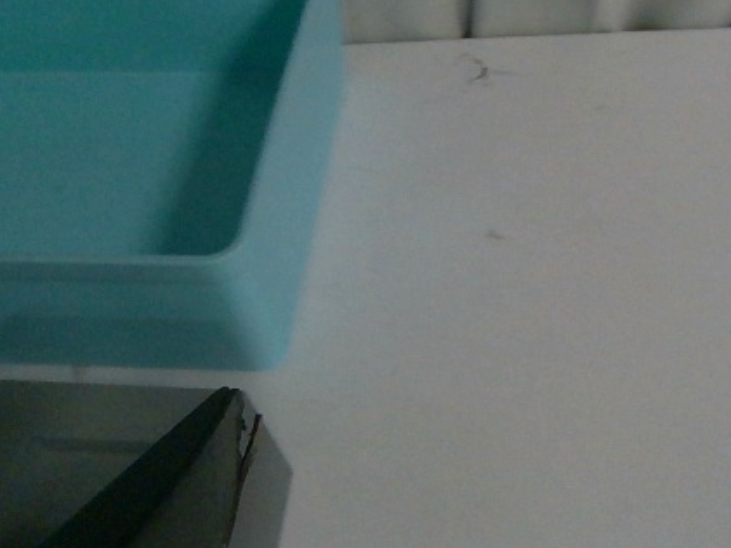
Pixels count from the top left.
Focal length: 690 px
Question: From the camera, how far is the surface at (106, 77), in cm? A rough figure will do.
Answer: 49 centimetres.

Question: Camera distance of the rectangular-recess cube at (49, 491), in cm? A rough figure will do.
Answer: 24 centimetres.

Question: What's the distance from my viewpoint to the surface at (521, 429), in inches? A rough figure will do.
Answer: 12 inches.

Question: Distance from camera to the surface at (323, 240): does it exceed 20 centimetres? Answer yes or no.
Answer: Yes.

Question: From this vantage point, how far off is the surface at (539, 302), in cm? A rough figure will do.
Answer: 35 centimetres.

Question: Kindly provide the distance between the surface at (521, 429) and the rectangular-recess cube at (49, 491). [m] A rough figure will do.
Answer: 0.19 metres.

